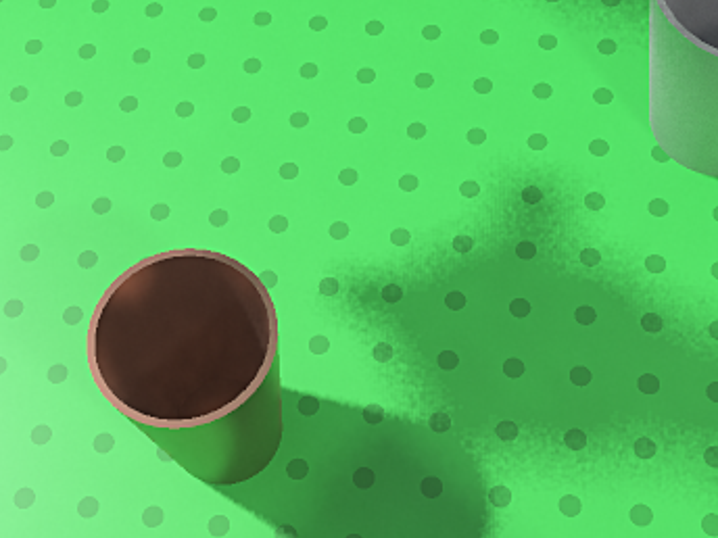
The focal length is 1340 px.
Depth to the cup at pixel [193, 361], please. 57.1 centimeters
Say which is more distant from the camera: the point at [80, 315] or the point at [128, 363]. the point at [80, 315]
Along the viewing direction, how far away is the point at [268, 470]? 57.7 centimeters
Judging from the image, how far is the point at [80, 315] from the point at [414, 128]? 18.1 centimeters
How far into the scene is the point at [138, 449], counting from the camera? 58.4 centimeters
How much is the distance from the cup at pixel [193, 361] to the point at [341, 459]? 7.6 centimeters
Is the separation between the point at [414, 128] and the camera under 130 centimeters? yes
